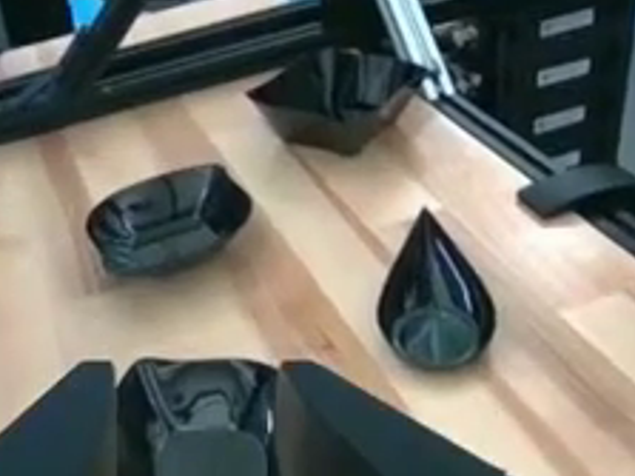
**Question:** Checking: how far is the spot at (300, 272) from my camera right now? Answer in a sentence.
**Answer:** Relative to the camera, the spot at (300, 272) sits at a depth of 48.8 centimeters.

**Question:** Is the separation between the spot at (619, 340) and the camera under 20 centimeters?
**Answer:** nope

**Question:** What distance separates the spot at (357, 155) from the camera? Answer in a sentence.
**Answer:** The distance from the camera to the spot at (357, 155) is 58.7 centimeters.

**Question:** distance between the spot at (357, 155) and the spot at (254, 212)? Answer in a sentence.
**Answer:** Going straight from the spot at (357, 155) to the spot at (254, 212) covers 8.4 centimeters.

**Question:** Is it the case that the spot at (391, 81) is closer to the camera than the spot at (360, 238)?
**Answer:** nope

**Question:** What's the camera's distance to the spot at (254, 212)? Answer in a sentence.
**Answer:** The camera's distance to the spot at (254, 212) comes out to 54.0 centimeters.

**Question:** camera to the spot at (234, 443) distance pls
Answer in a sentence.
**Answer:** The distance between the lens and the spot at (234, 443) is 36.2 centimeters.

